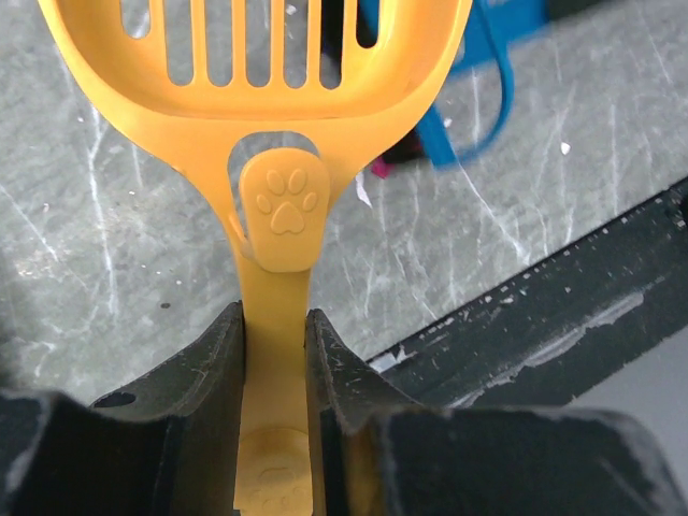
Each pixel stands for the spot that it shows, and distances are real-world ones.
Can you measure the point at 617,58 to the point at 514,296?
about 21.7 centimeters
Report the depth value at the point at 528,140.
about 38.7 centimeters
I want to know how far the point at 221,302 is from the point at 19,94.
about 19.0 centimeters
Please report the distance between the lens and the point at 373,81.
about 13.3 centimeters
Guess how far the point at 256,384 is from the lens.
about 13.3 centimeters
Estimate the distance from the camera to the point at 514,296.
about 39.0 centimeters
